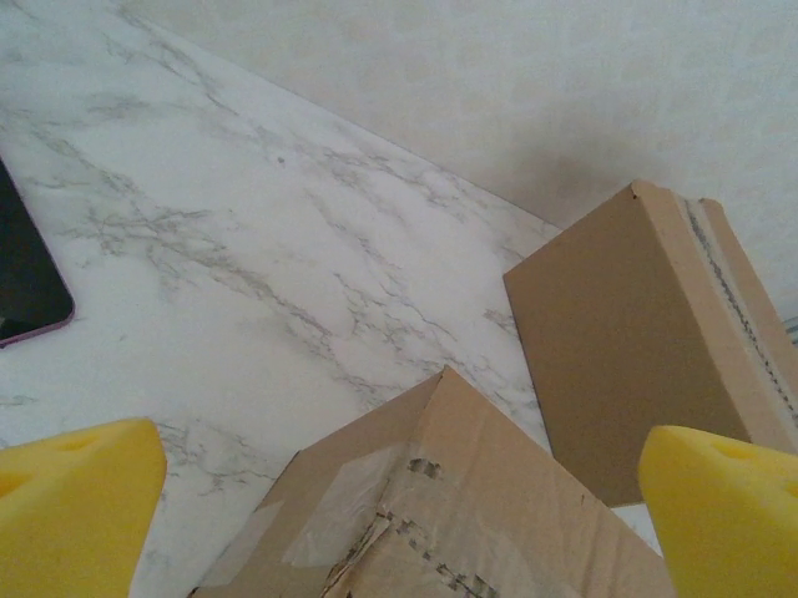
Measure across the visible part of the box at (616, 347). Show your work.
Physical size ≈ 20.2 cm
Opposite edges: (532, 374), (767, 300)
Apparent size = √((767 - 532)² + (374 - 300)²) = 246 px
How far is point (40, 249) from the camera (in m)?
0.282
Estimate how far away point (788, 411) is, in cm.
33.9
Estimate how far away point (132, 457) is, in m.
0.086
